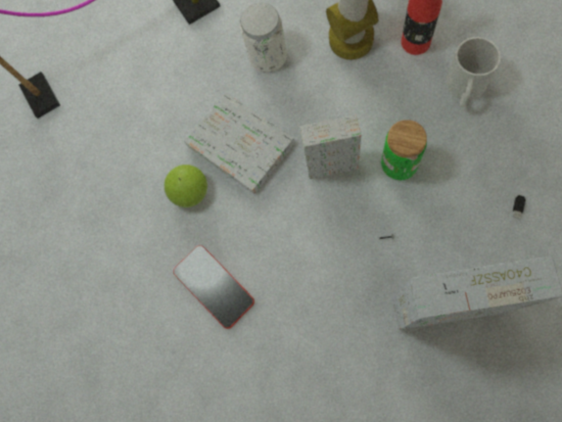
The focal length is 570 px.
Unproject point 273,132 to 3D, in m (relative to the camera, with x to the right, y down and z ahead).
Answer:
(-0.014, -0.152, 1.089)

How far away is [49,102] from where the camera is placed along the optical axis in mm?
1170

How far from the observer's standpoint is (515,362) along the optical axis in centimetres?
97.0

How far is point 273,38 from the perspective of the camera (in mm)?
1041

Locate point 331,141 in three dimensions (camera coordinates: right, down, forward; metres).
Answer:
(0.082, -0.113, 0.918)

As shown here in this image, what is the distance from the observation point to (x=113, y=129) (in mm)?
1156

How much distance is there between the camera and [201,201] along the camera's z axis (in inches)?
42.22

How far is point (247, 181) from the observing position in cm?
106.9

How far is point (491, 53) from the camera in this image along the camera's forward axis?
103.1 cm

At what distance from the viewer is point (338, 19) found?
103.1 cm

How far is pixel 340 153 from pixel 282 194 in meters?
0.162

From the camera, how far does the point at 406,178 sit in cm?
105.8

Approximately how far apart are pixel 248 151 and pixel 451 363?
527mm

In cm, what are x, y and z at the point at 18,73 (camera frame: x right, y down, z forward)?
(-51.0, -26.6, 109.5)

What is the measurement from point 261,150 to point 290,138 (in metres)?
0.059
